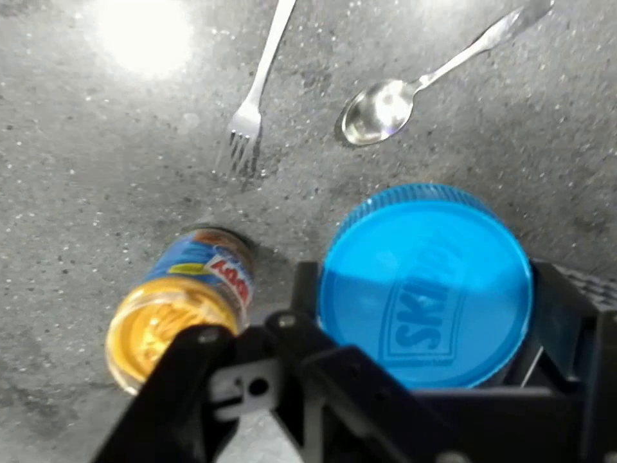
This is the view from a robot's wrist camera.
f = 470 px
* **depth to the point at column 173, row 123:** 35.1 centimeters
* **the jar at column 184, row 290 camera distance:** 26.7 centimeters
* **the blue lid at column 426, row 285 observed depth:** 15.1 centimeters
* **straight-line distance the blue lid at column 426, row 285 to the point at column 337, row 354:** 6.2 centimeters
